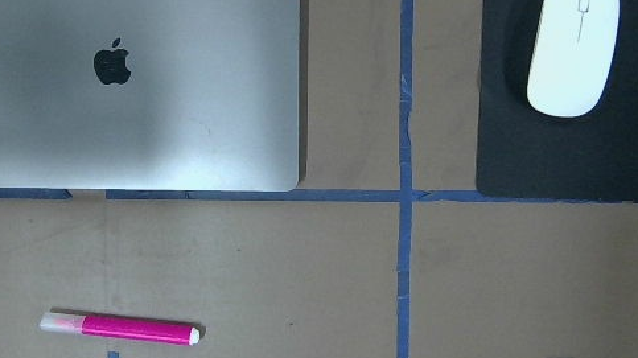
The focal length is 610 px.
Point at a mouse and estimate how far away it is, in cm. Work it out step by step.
Position in the image: (572, 41)
Opposite edges: (537, 36), (613, 52)
Size in the image = sqrt((613 - 537)^2 + (52 - 36)^2) = 78 px
Real size ≈ 5.8 cm
Depth = focal length * real size / size in the image = 610 * 5.8 / 78 = 45.4 cm
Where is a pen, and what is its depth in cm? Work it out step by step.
Position in the image: (119, 328)
Opposite edges: (41, 319), (200, 335)
Size in the image = sqrt((200 - 41)^2 + (335 - 319)^2) = 160 px
Real size ≈ 13.8 cm
Depth = focal length * real size / size in the image = 610 * 13.8 / 160 = 52.6 cm
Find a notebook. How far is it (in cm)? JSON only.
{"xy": [16, 102], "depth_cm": 50.2}
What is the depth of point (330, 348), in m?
0.511
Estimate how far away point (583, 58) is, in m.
0.460
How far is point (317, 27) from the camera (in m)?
0.491
